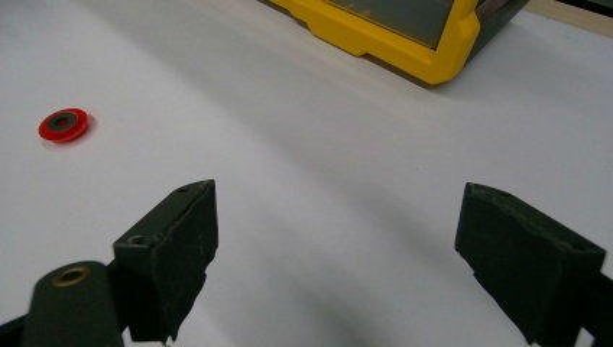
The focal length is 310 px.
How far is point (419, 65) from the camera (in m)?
0.223
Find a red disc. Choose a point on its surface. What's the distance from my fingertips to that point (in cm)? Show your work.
Where the fingertips would meet: at (330, 197), depth: about 11.2 cm
Red disc: at (62, 126), depth: about 20.5 cm
Ahead = object depth - fingertip depth = 20.5 - 11.2 = 9.3 cm
Right of the fingertips: about -16.9 cm
Down from the fingertips: about -4.0 cm
Total distance = sqrt(ahead^2 + right^2 + down^2) = sqrt(9.3^2 + (-16.9)^2 + (-4.0)^2) = 19.7 cm
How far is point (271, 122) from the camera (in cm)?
21.5
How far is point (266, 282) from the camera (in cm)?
15.3
